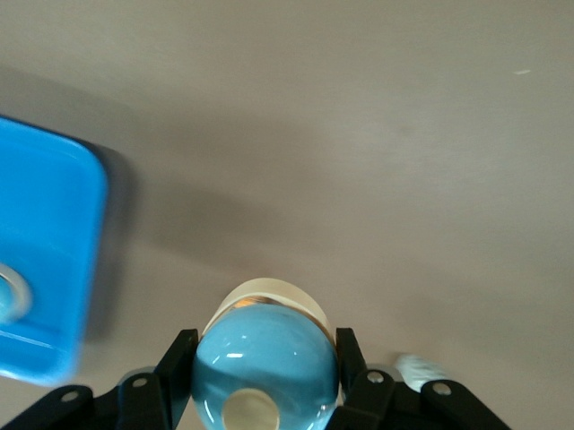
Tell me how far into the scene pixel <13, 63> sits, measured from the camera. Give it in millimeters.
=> Approximately 316 millimetres.
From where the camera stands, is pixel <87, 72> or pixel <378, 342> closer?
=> Pixel <87, 72>.
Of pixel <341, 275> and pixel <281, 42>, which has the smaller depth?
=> Pixel <281, 42>.
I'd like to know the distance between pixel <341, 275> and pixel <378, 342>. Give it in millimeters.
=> Approximately 87 millimetres.
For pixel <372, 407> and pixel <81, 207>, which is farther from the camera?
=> Pixel <81, 207>.
